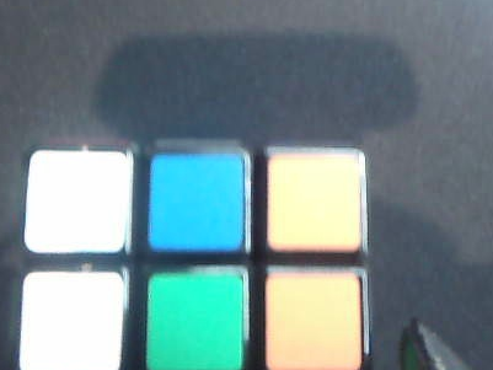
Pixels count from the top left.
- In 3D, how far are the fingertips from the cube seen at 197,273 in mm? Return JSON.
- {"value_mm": 15}
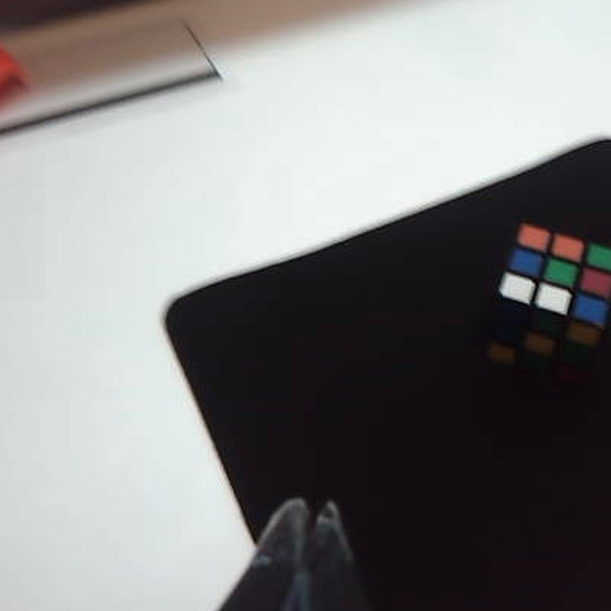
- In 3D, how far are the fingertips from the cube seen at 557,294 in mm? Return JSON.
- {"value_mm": 295}
